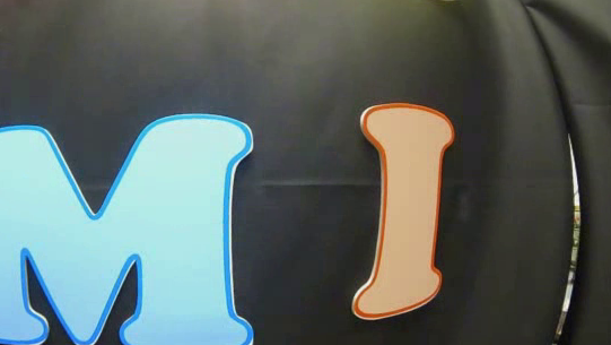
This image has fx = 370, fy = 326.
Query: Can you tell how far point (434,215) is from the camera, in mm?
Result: It's 450 millimeters away.
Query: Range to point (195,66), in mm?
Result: That's 382 millimeters.
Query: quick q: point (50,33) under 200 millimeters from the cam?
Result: No
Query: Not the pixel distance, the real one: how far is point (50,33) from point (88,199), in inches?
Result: I'd say 10.3 inches.
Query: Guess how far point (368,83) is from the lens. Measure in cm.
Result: Roughly 43.8 centimeters from the viewpoint.
